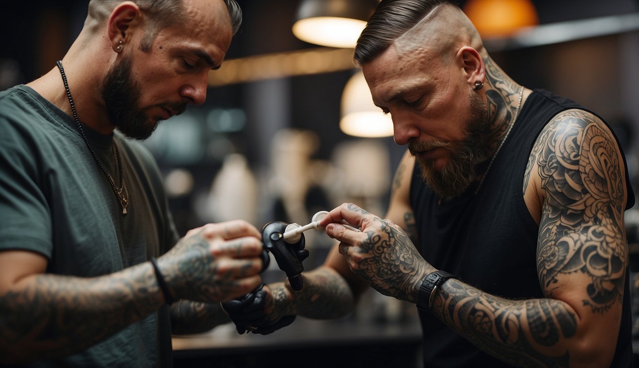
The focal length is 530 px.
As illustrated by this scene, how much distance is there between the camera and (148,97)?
1546 mm

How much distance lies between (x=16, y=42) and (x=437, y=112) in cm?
538

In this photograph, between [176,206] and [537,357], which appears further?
[176,206]

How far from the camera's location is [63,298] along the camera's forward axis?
3.75 ft

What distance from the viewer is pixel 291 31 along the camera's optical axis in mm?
6523

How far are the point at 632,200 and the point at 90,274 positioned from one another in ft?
4.91

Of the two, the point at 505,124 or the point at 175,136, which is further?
the point at 175,136

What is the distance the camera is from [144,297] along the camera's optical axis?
118cm

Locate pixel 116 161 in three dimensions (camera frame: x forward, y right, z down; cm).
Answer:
(169, -64, -7)

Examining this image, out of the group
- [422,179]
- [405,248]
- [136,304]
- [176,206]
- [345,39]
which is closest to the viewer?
[136,304]

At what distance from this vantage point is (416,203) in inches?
76.2

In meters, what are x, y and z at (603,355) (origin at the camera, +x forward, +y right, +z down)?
(1.33, 0.71, 0.43)

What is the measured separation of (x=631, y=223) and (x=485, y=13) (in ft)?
6.07

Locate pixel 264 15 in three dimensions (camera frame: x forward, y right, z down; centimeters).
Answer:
(668, -69, -211)

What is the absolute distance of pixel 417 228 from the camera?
1.95m

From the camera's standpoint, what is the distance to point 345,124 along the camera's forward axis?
12.0ft

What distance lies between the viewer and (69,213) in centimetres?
132

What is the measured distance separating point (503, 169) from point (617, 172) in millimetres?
308

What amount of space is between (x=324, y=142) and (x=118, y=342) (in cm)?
546

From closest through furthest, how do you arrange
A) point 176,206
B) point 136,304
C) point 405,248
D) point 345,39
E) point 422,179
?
point 136,304 < point 405,248 < point 422,179 < point 345,39 < point 176,206

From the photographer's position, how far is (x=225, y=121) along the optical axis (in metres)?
6.80

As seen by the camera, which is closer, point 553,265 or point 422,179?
point 553,265

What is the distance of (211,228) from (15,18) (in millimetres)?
5459
